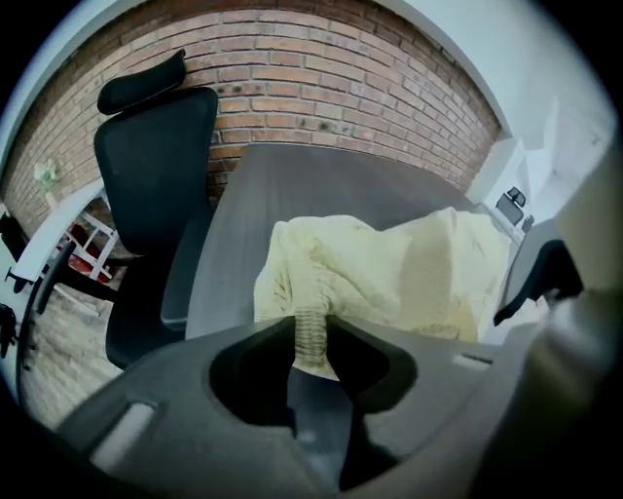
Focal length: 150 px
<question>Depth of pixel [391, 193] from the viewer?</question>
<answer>13.6 inches</answer>
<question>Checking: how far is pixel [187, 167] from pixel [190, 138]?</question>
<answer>3.5 inches</answer>
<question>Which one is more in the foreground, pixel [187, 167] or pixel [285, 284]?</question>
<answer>Pixel [285, 284]</answer>
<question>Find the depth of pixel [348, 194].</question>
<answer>11.7 inches</answer>
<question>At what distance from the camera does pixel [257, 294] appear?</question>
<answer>4.7 inches</answer>
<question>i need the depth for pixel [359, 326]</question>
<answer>2.8 inches</answer>
